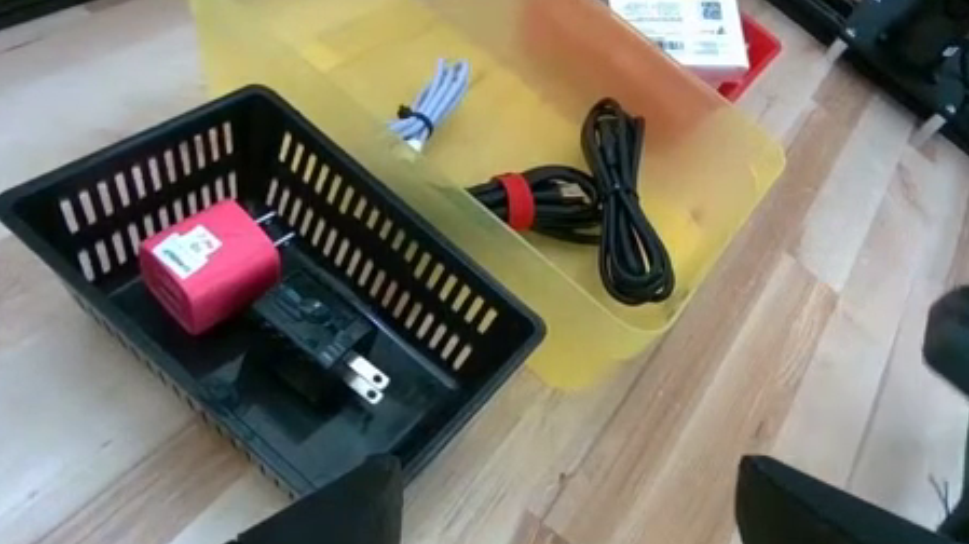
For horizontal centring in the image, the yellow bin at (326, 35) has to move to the right.
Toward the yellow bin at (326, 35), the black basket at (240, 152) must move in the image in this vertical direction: up.
